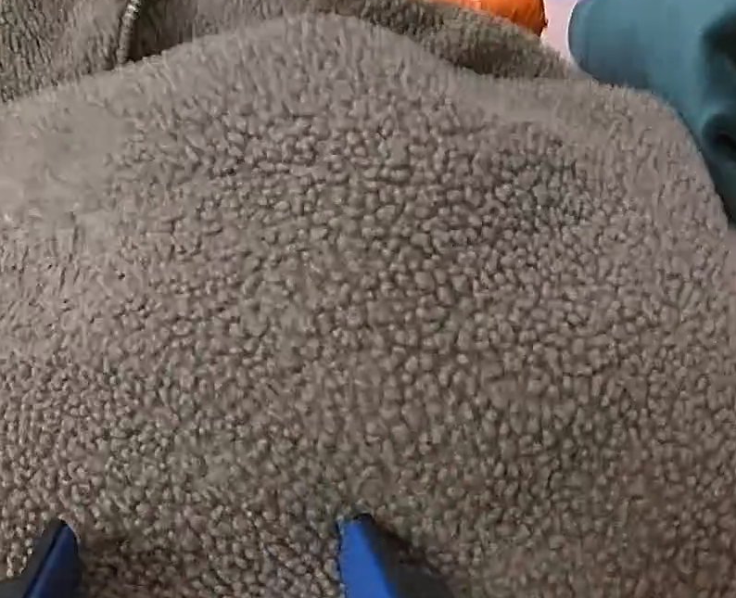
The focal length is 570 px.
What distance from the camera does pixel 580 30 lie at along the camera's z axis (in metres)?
0.370

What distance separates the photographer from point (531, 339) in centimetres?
11.5

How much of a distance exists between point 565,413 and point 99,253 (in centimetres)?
11.6

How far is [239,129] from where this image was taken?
0.142 meters

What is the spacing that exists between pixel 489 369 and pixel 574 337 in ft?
0.068

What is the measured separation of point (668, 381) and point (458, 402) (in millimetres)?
49

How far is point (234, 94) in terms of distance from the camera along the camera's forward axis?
0.483 feet

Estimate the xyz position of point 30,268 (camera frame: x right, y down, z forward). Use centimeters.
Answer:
(-9.0, -1.1, 13.5)

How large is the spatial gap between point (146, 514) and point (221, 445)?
0.021m

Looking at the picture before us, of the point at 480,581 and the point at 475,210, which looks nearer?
the point at 480,581

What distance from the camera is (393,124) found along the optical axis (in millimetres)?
135

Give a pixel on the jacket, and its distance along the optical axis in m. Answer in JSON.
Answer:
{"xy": [269, 265], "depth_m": 0.125}

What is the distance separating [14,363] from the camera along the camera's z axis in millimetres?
117

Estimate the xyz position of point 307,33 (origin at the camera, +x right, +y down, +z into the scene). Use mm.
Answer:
(-13, -78, 154)

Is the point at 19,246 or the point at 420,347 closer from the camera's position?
the point at 420,347

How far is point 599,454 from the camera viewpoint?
0.357ft

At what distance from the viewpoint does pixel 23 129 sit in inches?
6.71

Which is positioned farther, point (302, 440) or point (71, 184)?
point (71, 184)
